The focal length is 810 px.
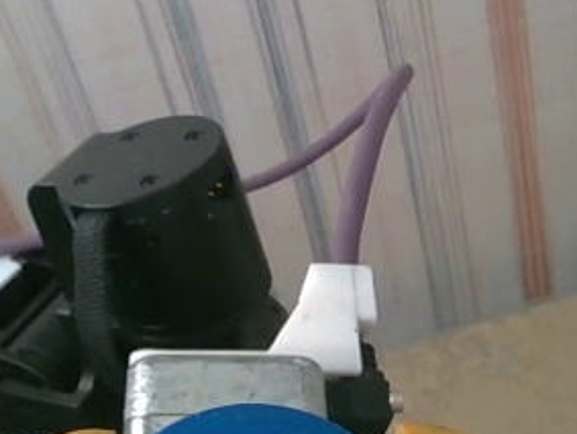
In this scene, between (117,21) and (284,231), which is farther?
(284,231)

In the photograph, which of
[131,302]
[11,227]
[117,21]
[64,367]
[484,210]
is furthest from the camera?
[484,210]

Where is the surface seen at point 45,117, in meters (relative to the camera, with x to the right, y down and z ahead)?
(-0.226, -0.093, 0.735)

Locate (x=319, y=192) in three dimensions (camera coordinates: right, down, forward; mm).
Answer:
(31, -26, 822)

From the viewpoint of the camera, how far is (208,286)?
0.829ft

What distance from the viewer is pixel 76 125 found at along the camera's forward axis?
2.443 feet

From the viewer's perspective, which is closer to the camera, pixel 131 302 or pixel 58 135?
pixel 131 302

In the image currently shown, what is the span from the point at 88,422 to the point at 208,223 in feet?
0.33

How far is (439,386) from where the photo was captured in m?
0.80

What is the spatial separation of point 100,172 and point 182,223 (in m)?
0.04

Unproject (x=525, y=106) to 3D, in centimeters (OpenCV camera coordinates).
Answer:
(23.8, -11.2, 81.6)

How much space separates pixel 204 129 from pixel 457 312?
71.4 centimetres

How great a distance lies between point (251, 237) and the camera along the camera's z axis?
0.871 feet

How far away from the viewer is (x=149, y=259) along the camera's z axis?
0.799 ft

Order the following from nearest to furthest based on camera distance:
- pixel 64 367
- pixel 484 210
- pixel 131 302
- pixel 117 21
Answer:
pixel 131 302 → pixel 64 367 → pixel 117 21 → pixel 484 210

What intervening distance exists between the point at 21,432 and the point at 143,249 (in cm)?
12.2

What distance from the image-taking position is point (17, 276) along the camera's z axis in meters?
0.34

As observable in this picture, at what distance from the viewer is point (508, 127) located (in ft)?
2.71

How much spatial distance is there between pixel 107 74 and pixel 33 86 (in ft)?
0.22

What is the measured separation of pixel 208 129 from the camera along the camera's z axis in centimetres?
26.5

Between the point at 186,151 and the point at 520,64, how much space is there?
610 mm

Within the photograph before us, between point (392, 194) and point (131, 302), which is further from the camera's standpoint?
point (392, 194)

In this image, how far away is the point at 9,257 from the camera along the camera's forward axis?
354 mm
